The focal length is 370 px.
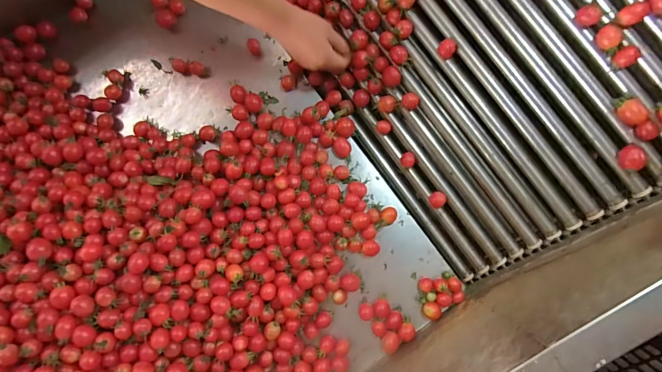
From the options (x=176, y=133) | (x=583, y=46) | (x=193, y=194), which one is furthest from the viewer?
(x=176, y=133)

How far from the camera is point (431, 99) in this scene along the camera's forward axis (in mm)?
626

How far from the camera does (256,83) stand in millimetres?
681

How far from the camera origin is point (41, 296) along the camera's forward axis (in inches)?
21.16

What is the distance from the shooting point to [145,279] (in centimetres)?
55.9

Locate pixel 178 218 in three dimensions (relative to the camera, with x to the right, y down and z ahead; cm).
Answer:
(-24.0, 5.1, 57.8)

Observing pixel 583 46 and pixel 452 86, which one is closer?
pixel 583 46

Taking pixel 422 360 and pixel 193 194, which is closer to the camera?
pixel 422 360

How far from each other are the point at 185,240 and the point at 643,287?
576mm

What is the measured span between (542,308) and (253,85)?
0.571m

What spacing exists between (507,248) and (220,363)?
1.651ft

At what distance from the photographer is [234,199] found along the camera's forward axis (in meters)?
0.598

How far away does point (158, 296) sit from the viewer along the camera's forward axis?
0.567 meters

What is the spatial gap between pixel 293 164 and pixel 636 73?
0.507 m

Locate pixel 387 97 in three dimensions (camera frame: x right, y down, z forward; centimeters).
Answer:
(9.7, -15.3, 63.1)

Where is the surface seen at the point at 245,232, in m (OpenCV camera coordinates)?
(-0.142, 0.077, 0.608)

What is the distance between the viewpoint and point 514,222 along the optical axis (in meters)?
0.606

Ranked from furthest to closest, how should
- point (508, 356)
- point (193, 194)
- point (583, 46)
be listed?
point (193, 194) > point (583, 46) > point (508, 356)

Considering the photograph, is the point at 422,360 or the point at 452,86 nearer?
the point at 422,360

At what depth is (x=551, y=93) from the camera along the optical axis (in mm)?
540

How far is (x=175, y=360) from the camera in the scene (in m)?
0.558

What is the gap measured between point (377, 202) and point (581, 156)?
0.313m

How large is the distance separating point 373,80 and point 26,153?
60.2 centimetres
